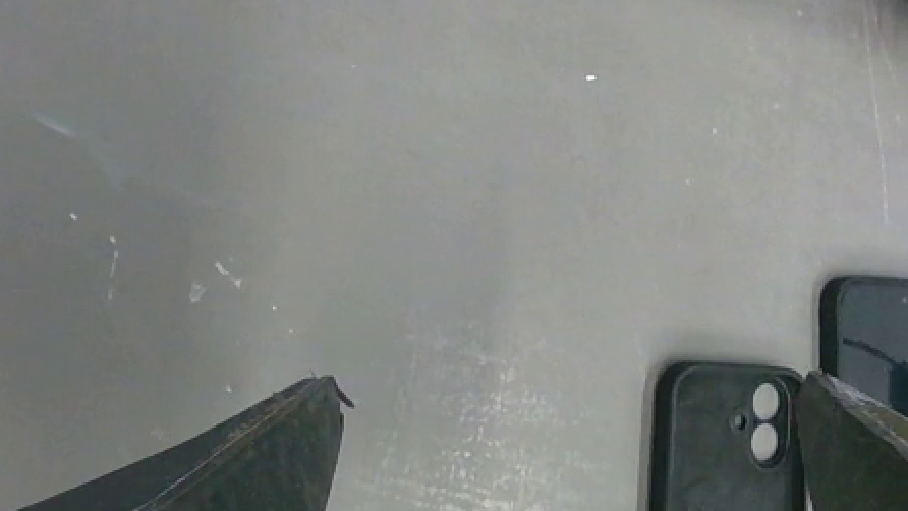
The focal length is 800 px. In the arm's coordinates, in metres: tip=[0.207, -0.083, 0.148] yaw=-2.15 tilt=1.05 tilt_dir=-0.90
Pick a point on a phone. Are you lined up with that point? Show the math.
Phone: at (727, 505)
Where the gripper would land, going straight down: (373, 384)
Offset right in the picture ~ 0.150 m
Offset up in the picture ~ -0.052 m
Picture right, in the arm's axes = (cos(yaw), sin(yaw)) = (cos(-2.15), sin(-2.15)) = (-0.547, -0.837)
Picture up, in the arm's axes = (-sin(yaw), cos(yaw)) = (0.837, -0.547)
Move = offset right * picture right + offset up * picture up = 0.150 * (-0.547, -0.837) + (-0.052) * (0.837, -0.547) = (-0.126, -0.097) m
Target = tip + move = (0.207, -0.083) + (-0.126, -0.097) = (0.081, -0.180) m
Distance to move = sqrt((-0.126)**2 + (-0.097)**2) = 0.159 m
Lined up (within 0.02 m)? 0.159 >= 0.02, so no
